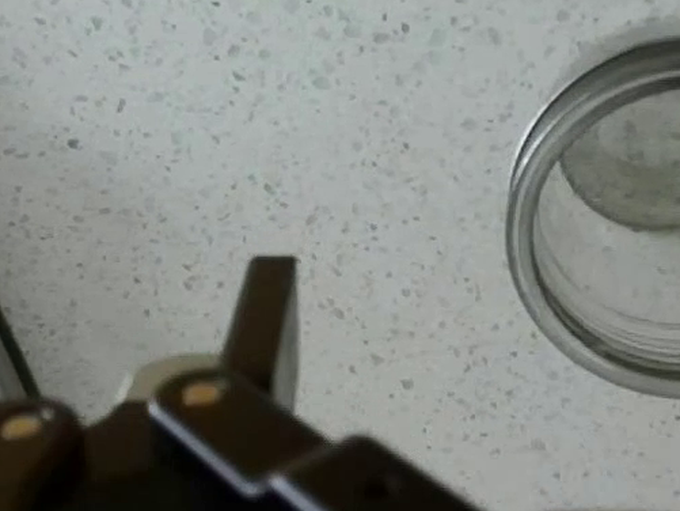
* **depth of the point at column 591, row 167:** 30 centimetres
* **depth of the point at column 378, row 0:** 28 centimetres
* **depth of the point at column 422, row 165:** 31 centimetres
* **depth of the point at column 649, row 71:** 26 centimetres
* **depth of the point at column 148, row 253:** 34 centimetres
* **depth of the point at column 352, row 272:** 33 centimetres
